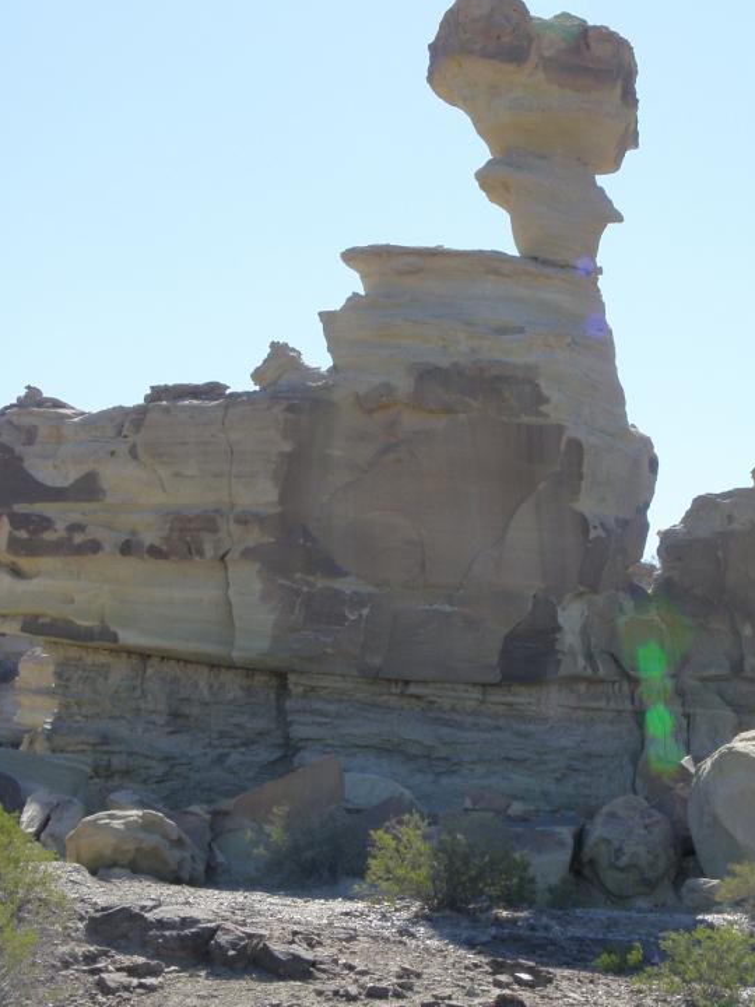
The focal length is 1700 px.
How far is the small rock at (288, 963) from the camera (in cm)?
946.1
